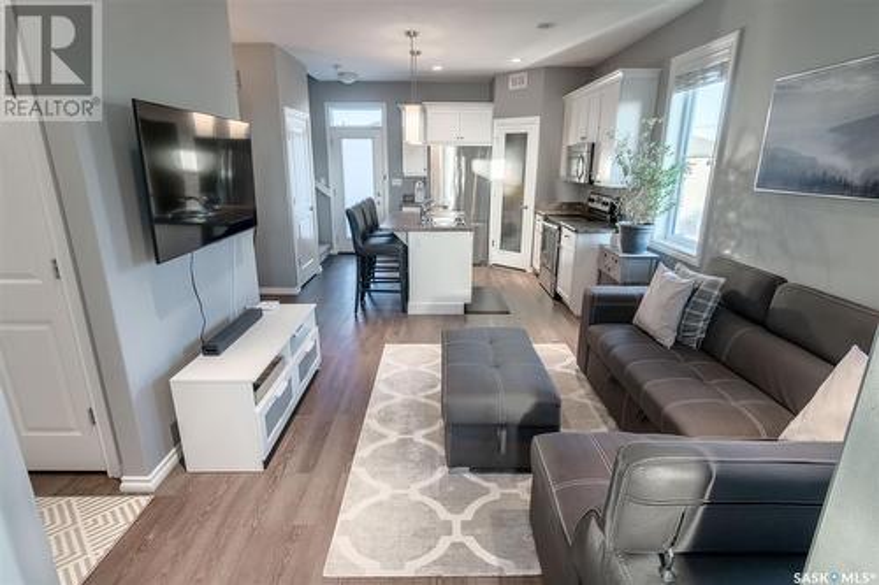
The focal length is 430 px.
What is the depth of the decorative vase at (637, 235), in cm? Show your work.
Opposite edges: (618, 231), (652, 231)
True size ~ 29.1 cm
Apparent size = 652 - 618 = 34 px
Depth = focal length * true size / apparent size = 430 * 29.1 / 34 = 368.0 cm
